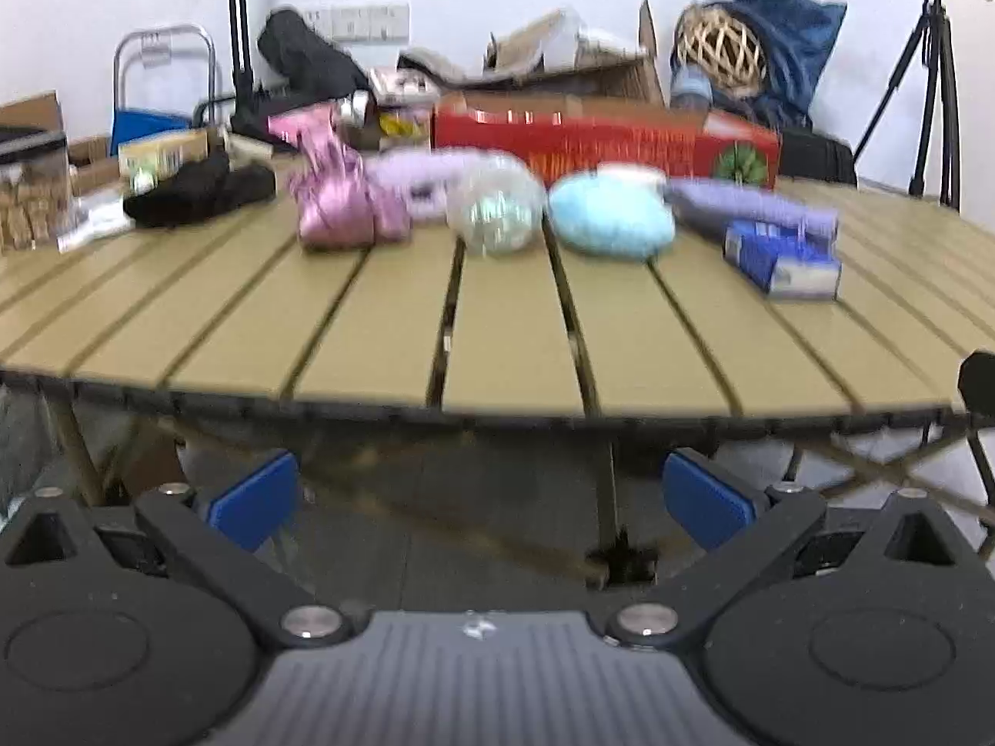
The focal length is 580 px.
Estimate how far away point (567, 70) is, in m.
0.769
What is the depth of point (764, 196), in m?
0.396
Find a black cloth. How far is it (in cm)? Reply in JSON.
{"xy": [202, 191], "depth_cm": 41.7}
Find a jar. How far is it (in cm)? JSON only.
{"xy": [26, 171], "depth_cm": 37.0}
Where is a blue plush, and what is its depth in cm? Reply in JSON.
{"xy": [603, 215], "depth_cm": 34.8}
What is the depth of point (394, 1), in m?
1.127
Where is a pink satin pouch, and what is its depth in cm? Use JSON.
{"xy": [347, 208], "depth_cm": 34.7}
